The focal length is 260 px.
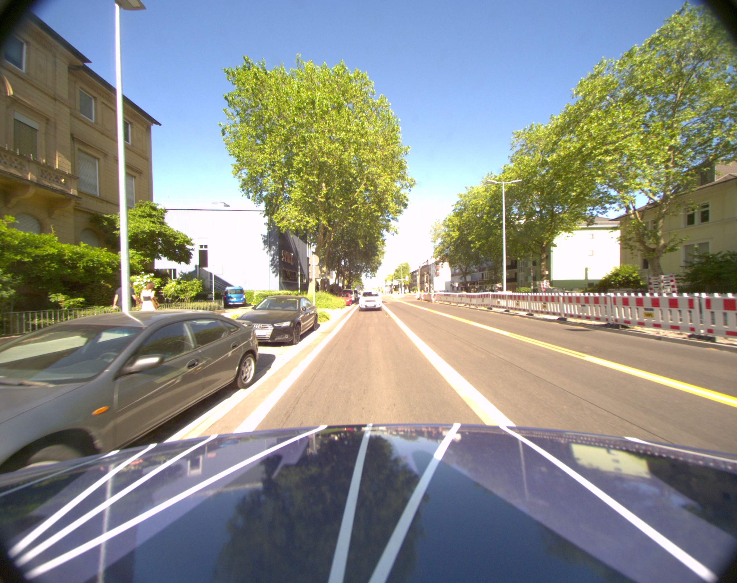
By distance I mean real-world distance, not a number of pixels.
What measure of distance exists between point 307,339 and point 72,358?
699 cm

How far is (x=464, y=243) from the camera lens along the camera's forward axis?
160 ft

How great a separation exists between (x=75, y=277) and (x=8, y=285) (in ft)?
9.83

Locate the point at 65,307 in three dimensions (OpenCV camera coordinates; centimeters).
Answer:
(-978, 43, 831)

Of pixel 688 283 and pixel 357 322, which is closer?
pixel 357 322

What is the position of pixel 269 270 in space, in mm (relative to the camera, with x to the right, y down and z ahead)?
(-13430, -3108, 34469)

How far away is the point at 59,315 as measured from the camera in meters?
9.31

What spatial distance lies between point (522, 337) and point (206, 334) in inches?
348

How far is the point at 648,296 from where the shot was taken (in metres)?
21.0

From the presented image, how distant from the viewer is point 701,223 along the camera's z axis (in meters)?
23.0

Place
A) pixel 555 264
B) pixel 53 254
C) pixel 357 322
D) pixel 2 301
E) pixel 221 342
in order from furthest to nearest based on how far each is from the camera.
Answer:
1. pixel 555 264
2. pixel 357 322
3. pixel 53 254
4. pixel 2 301
5. pixel 221 342

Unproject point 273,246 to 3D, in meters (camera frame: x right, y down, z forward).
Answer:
(-12.80, -6.42, 34.48)

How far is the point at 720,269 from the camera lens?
61.4ft

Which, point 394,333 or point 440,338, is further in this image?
point 394,333

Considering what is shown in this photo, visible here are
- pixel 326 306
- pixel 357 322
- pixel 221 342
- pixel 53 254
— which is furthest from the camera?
pixel 326 306

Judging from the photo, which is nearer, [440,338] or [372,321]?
[440,338]

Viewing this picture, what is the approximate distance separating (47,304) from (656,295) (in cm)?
3407

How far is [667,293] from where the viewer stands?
18.7m

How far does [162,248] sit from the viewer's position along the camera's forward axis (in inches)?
569

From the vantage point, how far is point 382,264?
6990cm

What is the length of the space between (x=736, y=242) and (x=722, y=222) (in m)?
1.92

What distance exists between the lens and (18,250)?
781 centimetres

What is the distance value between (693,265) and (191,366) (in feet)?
109
